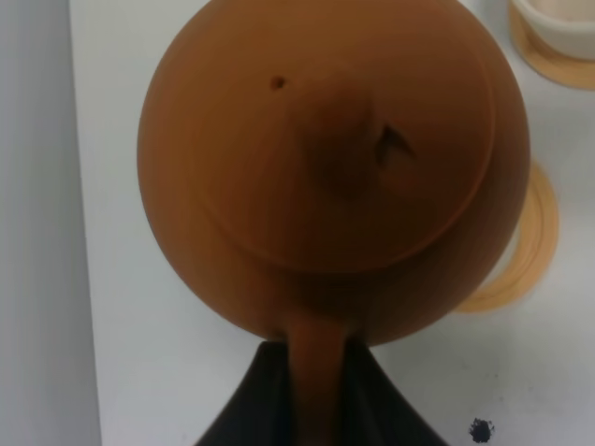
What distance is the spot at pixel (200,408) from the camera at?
38.4cm.
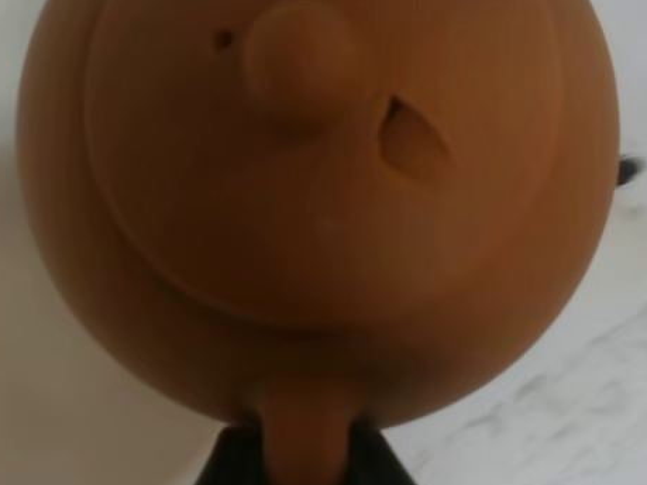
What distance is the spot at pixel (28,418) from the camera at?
24.8cm.
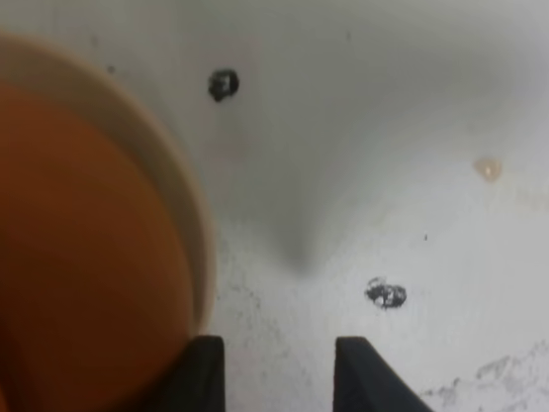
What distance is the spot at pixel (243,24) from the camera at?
14.3cm.
